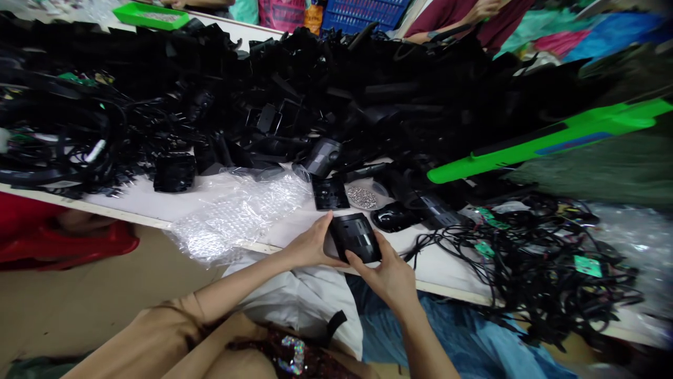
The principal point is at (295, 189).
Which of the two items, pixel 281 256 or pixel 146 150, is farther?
pixel 146 150

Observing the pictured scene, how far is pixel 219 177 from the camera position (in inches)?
14.53

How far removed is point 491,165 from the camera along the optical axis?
220mm

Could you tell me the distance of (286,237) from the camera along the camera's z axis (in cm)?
35.4

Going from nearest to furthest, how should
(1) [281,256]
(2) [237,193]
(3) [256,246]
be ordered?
(1) [281,256], (3) [256,246], (2) [237,193]

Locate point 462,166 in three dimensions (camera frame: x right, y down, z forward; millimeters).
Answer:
(248, -45, 244)

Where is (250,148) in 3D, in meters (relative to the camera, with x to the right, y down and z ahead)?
(-0.105, -0.130, 0.391)

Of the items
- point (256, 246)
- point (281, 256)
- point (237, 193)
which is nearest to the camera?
point (281, 256)

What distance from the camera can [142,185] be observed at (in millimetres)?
375

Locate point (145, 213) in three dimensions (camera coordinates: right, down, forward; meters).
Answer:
(-0.317, 0.067, 0.350)

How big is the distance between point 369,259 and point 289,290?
0.285m

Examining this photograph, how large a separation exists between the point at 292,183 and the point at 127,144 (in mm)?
371

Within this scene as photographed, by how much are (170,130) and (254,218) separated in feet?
1.076

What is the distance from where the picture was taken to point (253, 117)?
15.76 inches

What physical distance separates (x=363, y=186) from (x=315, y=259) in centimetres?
25.9

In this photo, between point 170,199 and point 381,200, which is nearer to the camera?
point 170,199

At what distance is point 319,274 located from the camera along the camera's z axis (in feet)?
1.494

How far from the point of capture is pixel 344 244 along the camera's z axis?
30.3 centimetres

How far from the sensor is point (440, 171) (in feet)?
0.887

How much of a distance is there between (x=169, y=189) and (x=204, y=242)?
0.166 metres

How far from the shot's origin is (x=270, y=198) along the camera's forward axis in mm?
369

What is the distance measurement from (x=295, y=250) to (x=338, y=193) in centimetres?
19.1
